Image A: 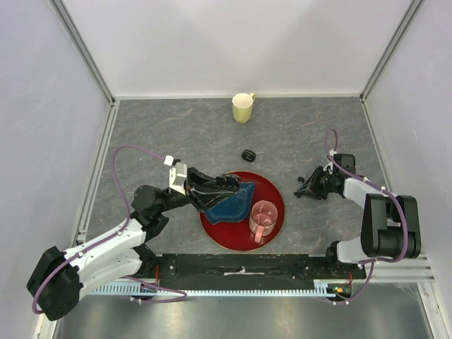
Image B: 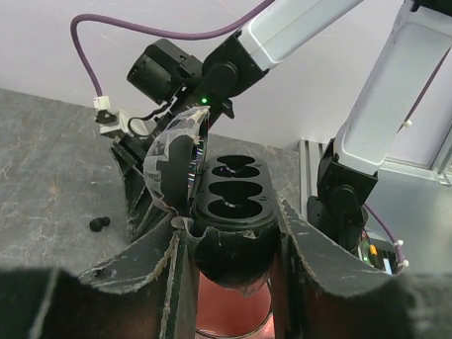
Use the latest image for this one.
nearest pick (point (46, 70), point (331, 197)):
point (331, 197)
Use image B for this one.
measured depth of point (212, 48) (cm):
74.0
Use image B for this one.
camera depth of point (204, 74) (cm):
44.6
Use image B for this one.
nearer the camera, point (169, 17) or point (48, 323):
point (48, 323)
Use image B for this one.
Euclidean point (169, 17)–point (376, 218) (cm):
51.8
